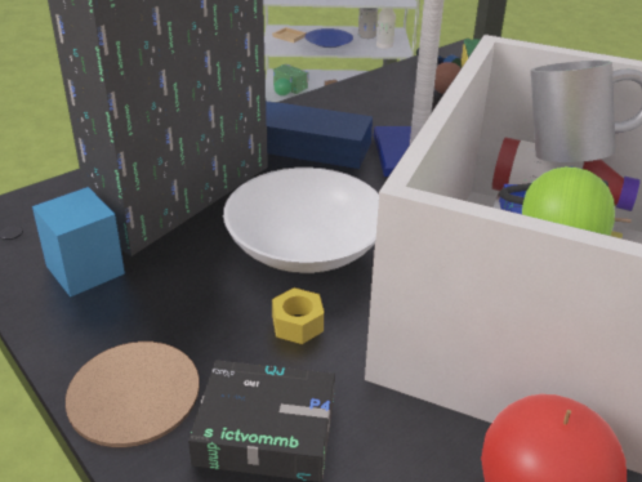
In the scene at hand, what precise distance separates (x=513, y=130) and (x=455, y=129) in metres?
0.149

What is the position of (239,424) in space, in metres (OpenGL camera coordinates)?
(-0.054, -0.120, -0.485)

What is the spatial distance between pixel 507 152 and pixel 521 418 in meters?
0.289

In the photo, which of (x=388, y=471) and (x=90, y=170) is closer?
(x=388, y=471)

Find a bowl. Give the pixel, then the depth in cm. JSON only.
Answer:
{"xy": [303, 219], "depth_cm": 71.0}

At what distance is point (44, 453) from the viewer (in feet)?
5.234

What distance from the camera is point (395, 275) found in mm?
483

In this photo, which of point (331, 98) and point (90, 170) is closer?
point (90, 170)

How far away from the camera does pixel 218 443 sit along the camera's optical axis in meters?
0.473

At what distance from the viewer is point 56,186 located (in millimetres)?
756

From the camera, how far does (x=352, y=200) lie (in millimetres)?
707

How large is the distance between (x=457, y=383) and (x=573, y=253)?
144mm

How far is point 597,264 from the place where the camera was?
41.7 centimetres

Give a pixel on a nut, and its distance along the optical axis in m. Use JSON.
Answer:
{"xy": [298, 306], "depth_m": 0.603}

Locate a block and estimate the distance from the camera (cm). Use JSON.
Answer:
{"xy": [317, 134], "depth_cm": 78.5}

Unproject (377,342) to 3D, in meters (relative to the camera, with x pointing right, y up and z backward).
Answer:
(0.041, -0.072, -0.526)

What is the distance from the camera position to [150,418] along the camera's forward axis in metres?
0.516

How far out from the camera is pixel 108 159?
0.609 metres

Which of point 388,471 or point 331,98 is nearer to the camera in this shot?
point 388,471

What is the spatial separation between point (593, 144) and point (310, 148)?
1.044ft
